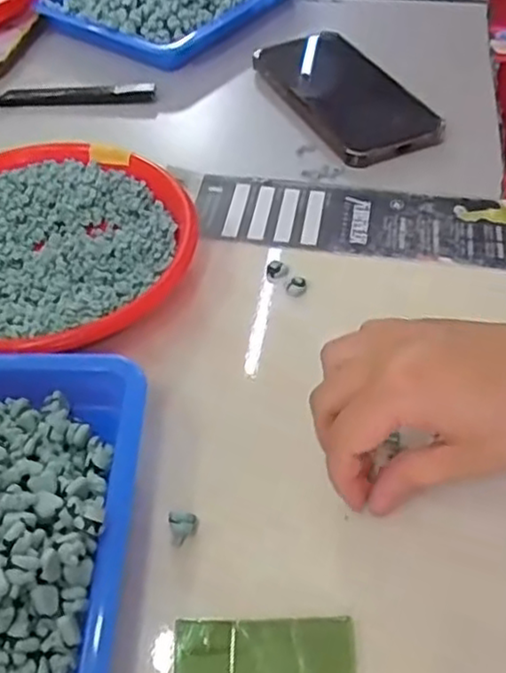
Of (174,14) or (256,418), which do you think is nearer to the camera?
(256,418)

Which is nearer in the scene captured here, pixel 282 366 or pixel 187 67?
pixel 282 366

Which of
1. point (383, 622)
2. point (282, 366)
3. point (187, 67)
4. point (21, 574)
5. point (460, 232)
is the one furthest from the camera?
point (187, 67)

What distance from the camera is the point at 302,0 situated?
0.670 metres

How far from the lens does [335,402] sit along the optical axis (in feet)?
0.962

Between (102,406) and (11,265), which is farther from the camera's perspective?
(11,265)

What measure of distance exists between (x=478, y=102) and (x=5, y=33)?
17.31 inches

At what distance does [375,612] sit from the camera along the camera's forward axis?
275mm

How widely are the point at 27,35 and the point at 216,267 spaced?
1.119 ft

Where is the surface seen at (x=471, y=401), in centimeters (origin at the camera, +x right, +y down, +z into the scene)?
(8.1, 2.4, 25.9)

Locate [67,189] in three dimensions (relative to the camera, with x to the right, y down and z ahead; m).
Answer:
(-0.120, -0.094, 0.443)

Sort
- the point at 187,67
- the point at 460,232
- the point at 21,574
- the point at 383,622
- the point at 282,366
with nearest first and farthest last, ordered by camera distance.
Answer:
the point at 21,574, the point at 383,622, the point at 282,366, the point at 460,232, the point at 187,67

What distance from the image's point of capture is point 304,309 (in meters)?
0.397

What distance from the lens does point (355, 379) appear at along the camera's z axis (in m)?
0.287

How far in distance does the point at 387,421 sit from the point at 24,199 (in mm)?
283

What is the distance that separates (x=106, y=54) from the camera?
591mm

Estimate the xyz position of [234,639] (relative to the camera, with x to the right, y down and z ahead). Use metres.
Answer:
(-0.007, 0.117, 0.262)

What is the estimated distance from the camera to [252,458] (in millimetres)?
332

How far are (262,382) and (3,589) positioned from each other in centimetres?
17.1

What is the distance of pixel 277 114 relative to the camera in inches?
21.02

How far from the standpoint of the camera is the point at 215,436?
0.337 metres

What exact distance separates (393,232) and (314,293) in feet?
0.243

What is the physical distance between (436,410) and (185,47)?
0.428m
